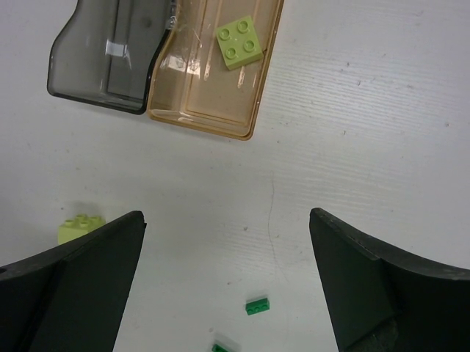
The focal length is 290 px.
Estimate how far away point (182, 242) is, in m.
0.298
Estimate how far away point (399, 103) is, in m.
0.252
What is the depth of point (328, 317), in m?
0.296
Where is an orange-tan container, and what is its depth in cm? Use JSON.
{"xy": [196, 94], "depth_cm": 26.9}
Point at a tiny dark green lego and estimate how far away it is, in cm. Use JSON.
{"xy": [260, 306], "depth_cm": 29.5}
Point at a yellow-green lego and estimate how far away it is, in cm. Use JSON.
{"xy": [237, 38], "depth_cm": 23.5}
